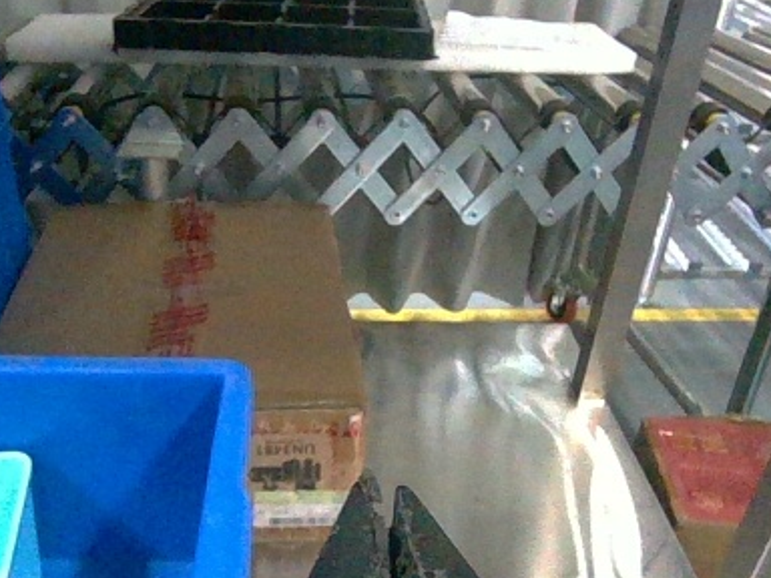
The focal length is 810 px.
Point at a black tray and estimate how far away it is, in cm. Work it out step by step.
Location: (185, 17)
Endpoints: (125, 13), (428, 25)
Span in pixels = sqrt((428 - 125)**2 + (25 - 13)**2) = 303 px
Real span ~ 47.4 cm
Depth = focal length * real span / span in pixels = 810 * 47.4 / 303 = 126.7 cm
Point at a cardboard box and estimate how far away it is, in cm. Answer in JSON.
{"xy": [235, 279], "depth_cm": 96.5}
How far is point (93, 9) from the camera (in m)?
1.663
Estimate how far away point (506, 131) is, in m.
1.135
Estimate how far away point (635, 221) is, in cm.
94.1
